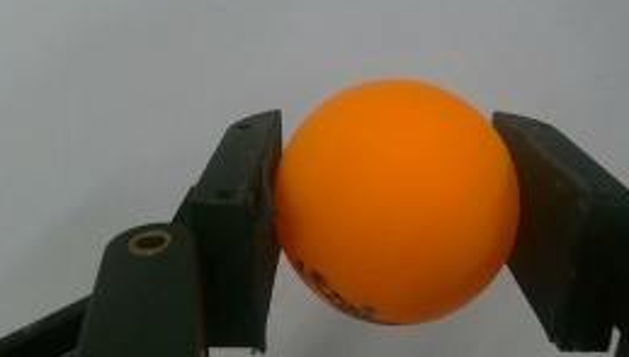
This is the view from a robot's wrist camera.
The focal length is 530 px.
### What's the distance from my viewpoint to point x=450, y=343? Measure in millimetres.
148 mm, roughly.

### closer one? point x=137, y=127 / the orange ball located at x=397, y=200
That's the orange ball located at x=397, y=200.

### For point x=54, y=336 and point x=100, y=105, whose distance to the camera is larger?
Point x=100, y=105 is further.

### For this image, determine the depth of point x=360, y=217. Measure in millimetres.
Roughly 79 mm.

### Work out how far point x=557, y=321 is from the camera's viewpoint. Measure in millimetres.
Depth: 81 mm.

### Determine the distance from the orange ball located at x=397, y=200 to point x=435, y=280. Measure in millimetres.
I'd say 14 mm.

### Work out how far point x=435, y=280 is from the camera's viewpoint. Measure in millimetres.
Maybe 80 mm.

